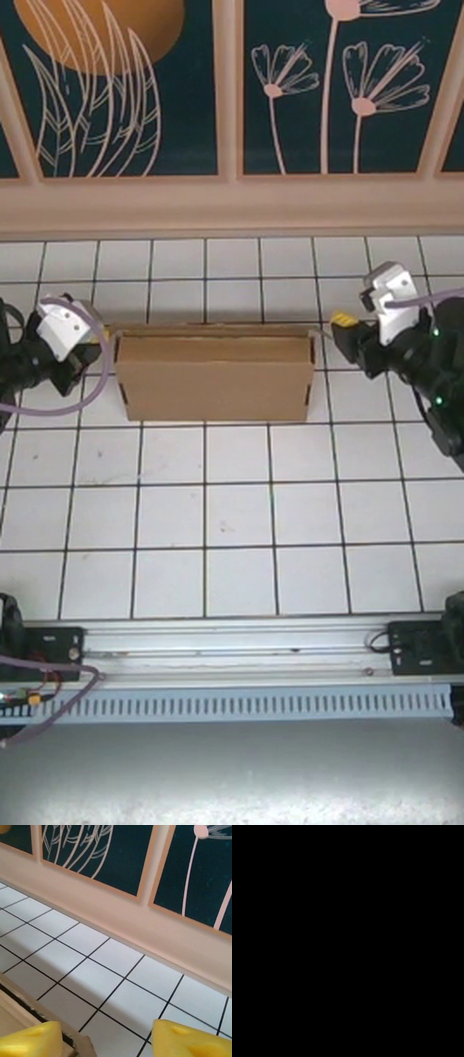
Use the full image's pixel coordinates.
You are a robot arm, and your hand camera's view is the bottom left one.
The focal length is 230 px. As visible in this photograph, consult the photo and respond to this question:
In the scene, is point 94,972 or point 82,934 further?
point 82,934

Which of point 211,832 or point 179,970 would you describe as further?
point 179,970

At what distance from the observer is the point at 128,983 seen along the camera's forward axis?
47.2 centimetres

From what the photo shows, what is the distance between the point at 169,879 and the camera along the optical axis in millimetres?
482

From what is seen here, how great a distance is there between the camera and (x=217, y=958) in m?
0.50

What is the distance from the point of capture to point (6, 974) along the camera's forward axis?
438 millimetres

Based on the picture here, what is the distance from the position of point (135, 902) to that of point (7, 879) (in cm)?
48.9

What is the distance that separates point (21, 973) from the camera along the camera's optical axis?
0.45 meters

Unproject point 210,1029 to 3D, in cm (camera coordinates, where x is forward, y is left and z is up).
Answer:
(41.6, -17.3, -16.1)

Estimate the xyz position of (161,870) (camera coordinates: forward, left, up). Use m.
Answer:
(0.481, -0.094, 0.147)

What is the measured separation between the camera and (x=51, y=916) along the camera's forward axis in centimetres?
62.2

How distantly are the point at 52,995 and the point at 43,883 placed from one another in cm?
39.8

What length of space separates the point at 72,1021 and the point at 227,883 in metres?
0.38

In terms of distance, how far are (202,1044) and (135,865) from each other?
47.8 centimetres

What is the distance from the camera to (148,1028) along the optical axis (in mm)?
397

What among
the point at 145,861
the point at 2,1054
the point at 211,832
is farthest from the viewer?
the point at 145,861

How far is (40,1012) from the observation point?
211 millimetres

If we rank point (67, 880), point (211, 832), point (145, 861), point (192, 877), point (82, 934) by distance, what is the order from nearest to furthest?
point (211, 832) → point (192, 877) → point (145, 861) → point (82, 934) → point (67, 880)

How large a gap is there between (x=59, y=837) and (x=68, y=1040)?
0.53 m

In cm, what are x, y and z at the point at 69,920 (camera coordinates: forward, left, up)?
(61.7, 12.9, 5.6)

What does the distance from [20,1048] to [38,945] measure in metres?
0.48

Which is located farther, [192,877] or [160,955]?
[160,955]

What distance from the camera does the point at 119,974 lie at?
0.49m
